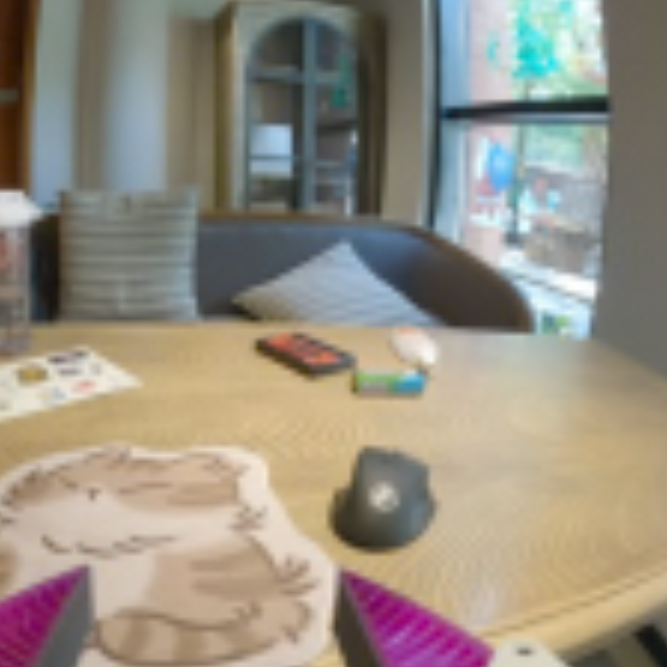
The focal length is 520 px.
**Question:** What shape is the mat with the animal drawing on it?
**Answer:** It has an irregular, rounded outline that follows the shape of the animal.

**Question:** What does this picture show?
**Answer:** A wooden table holds a dark computer mouse, a mat with a fluffy animal drawn on it, a sheet of stickers or pictures and a few small items, with a cushioned sofa and a window behind it.

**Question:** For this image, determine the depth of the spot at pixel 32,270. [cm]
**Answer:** 132.6 cm.

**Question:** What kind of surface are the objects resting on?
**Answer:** They are on a light brown wooden table.

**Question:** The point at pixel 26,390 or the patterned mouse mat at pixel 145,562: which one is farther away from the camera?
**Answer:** The point at pixel 26,390.

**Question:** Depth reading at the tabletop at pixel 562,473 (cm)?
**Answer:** 47.5 cm.

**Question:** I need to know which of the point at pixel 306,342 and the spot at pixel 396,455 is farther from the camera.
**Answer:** The point at pixel 306,342.

